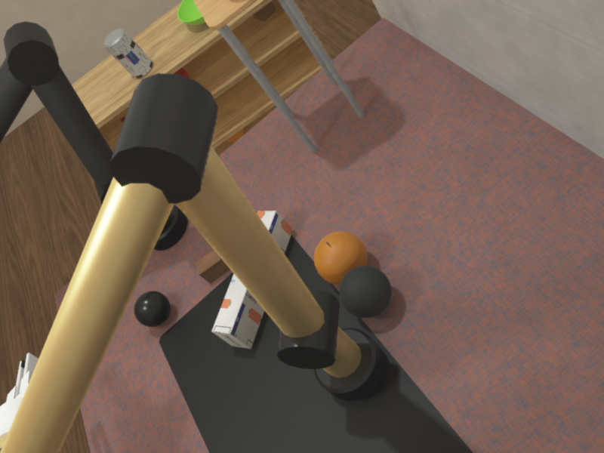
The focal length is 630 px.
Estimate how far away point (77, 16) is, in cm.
324.5
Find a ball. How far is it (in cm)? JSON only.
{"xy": [365, 291], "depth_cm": 77.5}
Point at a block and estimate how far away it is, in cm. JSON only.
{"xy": [211, 266], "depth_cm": 97.9}
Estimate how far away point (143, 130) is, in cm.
42.2
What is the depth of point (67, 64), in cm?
339.4
